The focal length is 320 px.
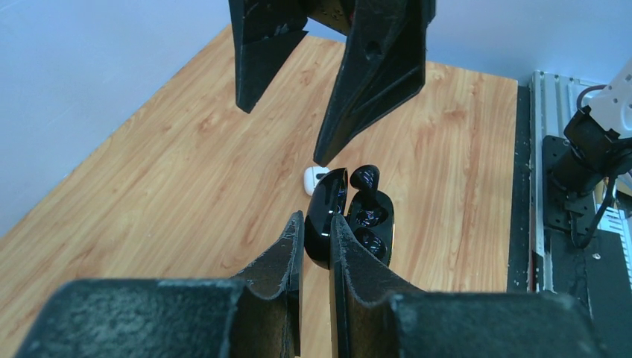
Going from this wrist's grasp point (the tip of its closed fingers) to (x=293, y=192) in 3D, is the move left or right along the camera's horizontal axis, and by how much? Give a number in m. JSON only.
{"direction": "left", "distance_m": 0.045}

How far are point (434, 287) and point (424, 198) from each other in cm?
14.3

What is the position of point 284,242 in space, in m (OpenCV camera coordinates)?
(-0.012, 0.020, 0.106)

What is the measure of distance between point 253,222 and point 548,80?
693 millimetres

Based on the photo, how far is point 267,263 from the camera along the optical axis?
8.8cm

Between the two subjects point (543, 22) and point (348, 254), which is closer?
point (348, 254)

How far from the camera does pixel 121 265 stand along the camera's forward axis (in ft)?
1.479

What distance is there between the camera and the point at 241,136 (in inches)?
23.45

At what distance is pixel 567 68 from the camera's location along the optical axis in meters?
0.690

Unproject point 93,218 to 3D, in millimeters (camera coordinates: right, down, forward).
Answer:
(-353, 57, 493)

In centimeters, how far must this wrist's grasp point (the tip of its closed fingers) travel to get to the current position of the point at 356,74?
7.1

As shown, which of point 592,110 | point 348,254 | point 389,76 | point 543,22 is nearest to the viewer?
point 348,254

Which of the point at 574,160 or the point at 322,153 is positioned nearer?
the point at 322,153

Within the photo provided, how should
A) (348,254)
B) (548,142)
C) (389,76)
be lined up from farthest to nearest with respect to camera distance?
(548,142) → (389,76) → (348,254)

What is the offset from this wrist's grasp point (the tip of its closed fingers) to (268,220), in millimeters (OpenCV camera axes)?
(-80, 41, 345)

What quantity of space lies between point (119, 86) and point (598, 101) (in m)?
0.754

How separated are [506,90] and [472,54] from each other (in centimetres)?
12.6

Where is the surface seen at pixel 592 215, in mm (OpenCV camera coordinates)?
(414, 52, 486)

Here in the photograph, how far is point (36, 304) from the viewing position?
1.374ft

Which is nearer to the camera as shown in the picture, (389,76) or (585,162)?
(389,76)

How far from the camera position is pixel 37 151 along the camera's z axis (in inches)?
19.19

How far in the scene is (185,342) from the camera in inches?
1.21

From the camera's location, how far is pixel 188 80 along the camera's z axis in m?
0.693

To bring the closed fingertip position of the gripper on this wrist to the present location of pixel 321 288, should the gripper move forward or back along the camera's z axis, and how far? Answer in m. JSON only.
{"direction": "forward", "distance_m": 0.284}

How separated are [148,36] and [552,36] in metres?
0.807

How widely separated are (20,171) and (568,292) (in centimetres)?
79.7

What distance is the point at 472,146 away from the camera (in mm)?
583
